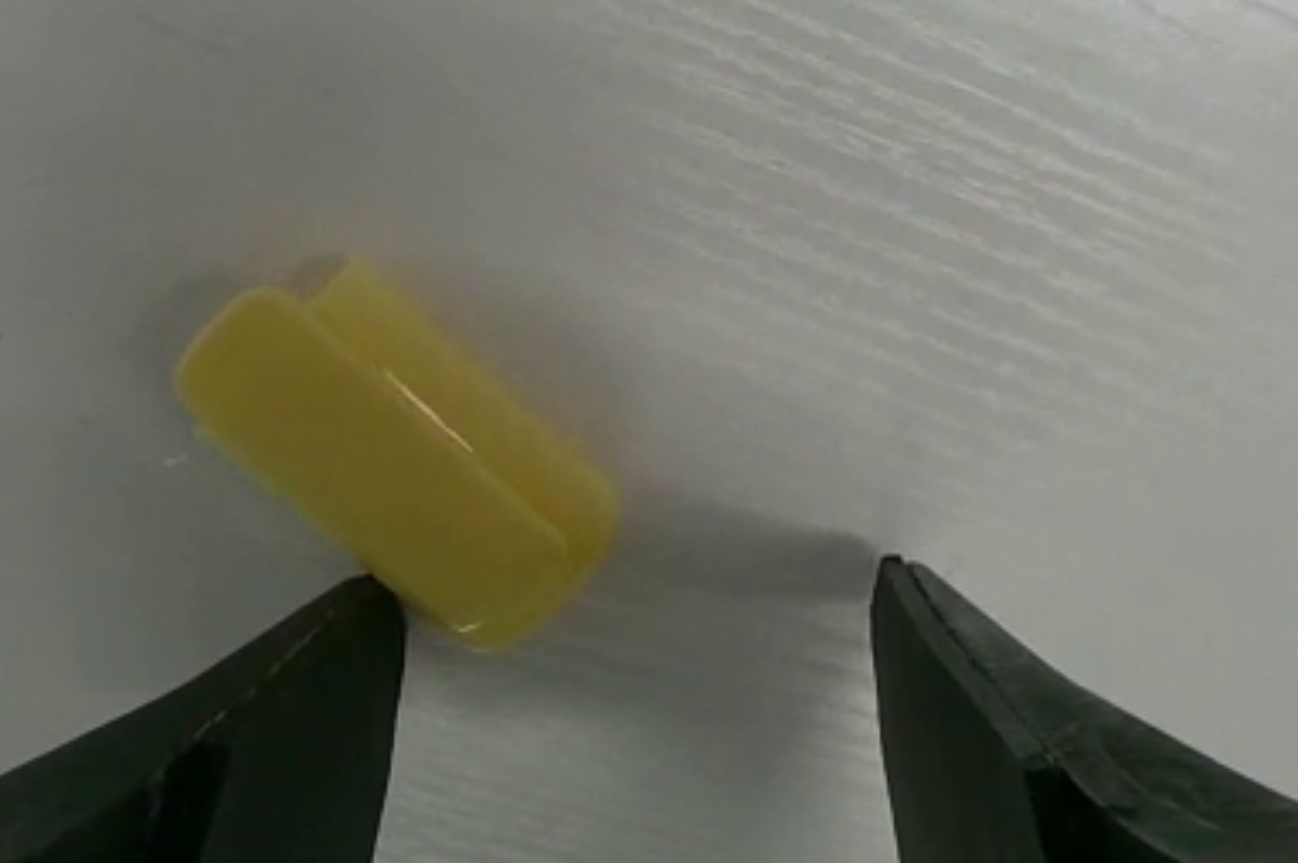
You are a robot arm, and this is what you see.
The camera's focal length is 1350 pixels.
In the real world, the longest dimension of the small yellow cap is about 45mm.
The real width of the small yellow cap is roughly 23mm.
